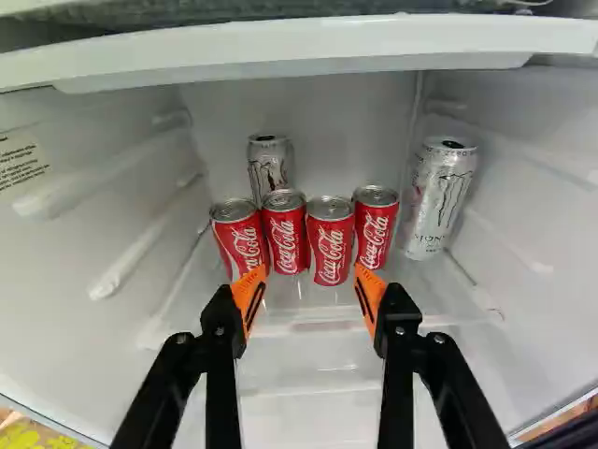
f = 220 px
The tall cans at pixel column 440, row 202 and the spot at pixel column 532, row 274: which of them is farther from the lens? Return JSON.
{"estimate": "tall cans at pixel column 440, row 202"}
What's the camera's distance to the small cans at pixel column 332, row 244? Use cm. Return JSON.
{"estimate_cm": 24.2}
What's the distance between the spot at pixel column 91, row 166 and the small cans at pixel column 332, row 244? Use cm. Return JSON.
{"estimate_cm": 23.1}
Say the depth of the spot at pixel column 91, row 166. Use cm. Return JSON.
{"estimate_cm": 18.8}
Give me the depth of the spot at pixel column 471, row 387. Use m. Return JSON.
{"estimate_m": 0.092}
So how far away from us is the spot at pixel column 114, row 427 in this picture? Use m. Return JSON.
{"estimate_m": 0.193}
